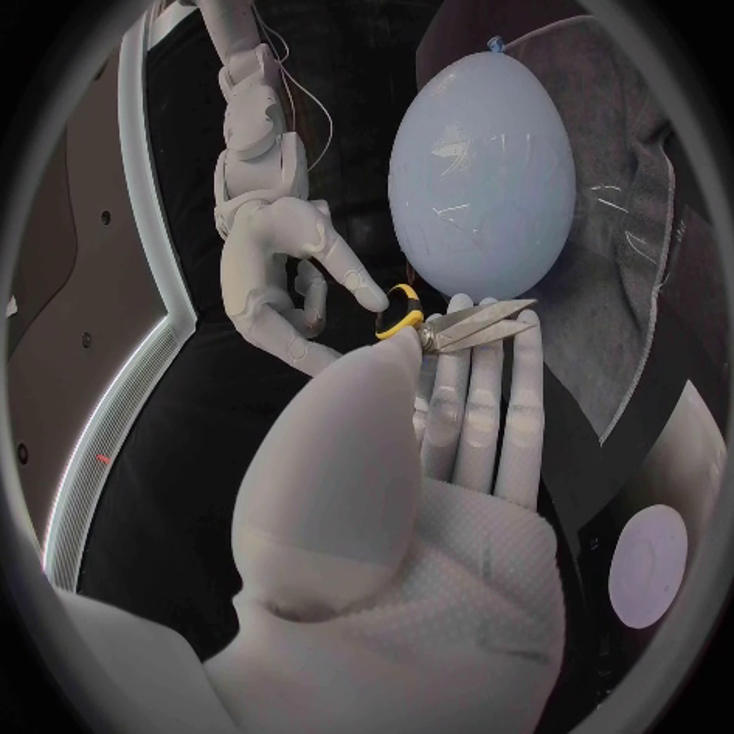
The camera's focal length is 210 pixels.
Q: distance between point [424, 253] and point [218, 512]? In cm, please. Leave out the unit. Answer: 75.9
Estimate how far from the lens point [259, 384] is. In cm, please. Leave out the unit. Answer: 86.3
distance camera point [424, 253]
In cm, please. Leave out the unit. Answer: 16.4
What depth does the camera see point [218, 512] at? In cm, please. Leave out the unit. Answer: 50.4
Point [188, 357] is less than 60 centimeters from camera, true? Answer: No
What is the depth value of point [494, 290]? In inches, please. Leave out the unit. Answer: 6.0
